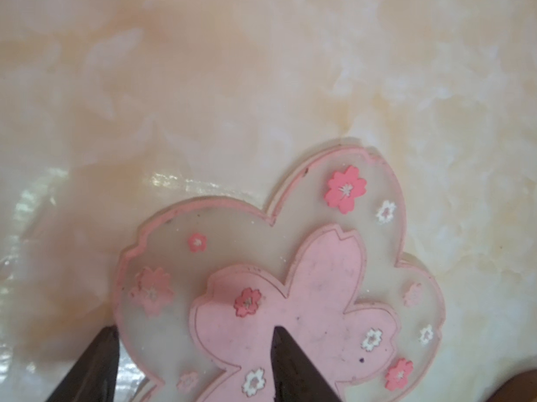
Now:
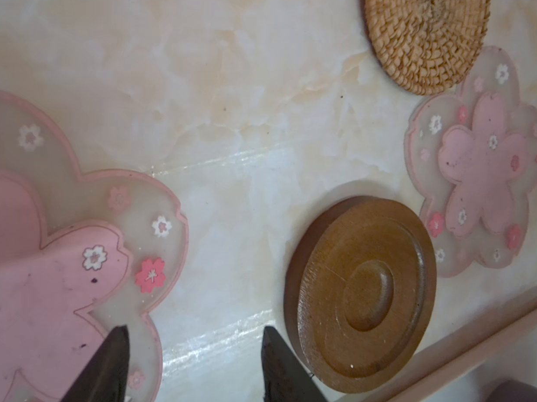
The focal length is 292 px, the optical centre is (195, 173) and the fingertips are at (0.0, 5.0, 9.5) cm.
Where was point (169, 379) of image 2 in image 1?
out of view
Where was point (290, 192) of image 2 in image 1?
[509, 343]
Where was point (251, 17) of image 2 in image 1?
out of view
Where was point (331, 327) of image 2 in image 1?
out of view
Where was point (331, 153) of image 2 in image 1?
out of view
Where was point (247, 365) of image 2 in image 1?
out of view
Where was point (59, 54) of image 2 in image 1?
[427, 146]
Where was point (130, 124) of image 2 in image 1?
[440, 228]
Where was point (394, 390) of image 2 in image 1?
out of view
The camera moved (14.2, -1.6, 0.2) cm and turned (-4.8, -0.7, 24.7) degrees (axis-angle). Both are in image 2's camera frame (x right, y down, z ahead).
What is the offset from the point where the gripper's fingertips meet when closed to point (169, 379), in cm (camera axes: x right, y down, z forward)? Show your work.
Same point in image 1: out of view, so can't triangulate
Depth by eye: about 14.5 cm
Right of the camera: about -1.3 cm
Down from the camera: about 9.6 cm
From the fingertips = (right, down, depth) - fingertips = (-1.3, 9.6, 14.5) - (0.0, 5.0, 9.5) = (-1.3, 4.6, 5.0) cm
If I closed now, would that point be between the fingertips? no
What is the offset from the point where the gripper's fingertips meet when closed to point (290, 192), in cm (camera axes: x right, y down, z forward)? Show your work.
Same point in image 1: (509, 343)
Lens distortion: small
Corrected for the turn = (509, 343) rotated by (4.8, 0.7, -24.7) degrees = (546, 172)
Disparity in x = 546 - 290 = 256 px
Pixels from centre = 546 - 195 = 351 px
Depth = (focal length * move right - pixels from centre * move ahead) / disparity = (292 * 14.2 - 351 * 0.2) / 256 = (4146.4 - 70.2) / 256 = 4076.2 / 256 = 15.9 cm
Right of the camera = (x - centre x) * depth / focal length = (290 - 195) * 15.9 / 292 = 5.2 cm
Down from the camera = (y - centre y) * depth / focal length = (192 - 173) * 15.9 / 292 = 1.0 cm
From the fingertips = (right, down, depth) - fingertips = (5.2, 1.0, 15.9) - (0.0, 5.0, 9.5) = (5.2, -4.0, 6.4) cm
If I closed now, would that point be between the fingertips? no
